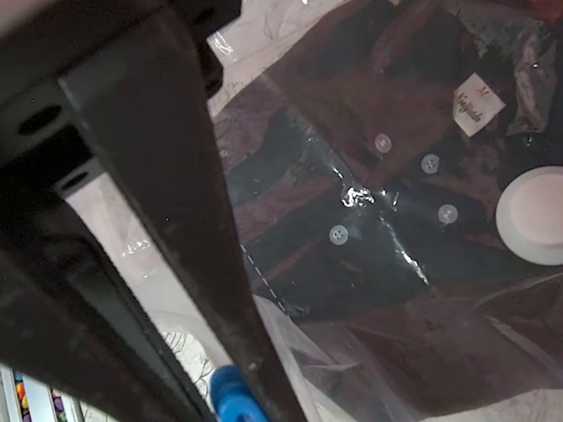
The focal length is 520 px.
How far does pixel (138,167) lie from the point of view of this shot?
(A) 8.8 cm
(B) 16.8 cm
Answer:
(A)
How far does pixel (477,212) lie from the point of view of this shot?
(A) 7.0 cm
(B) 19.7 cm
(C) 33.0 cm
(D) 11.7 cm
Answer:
(C)
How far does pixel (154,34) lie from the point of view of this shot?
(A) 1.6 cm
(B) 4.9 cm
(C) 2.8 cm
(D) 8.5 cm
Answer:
(D)
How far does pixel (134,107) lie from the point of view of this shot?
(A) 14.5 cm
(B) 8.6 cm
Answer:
(B)
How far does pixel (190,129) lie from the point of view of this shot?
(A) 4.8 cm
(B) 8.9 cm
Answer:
(B)
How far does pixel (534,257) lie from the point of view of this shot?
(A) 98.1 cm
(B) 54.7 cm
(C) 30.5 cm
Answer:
(C)
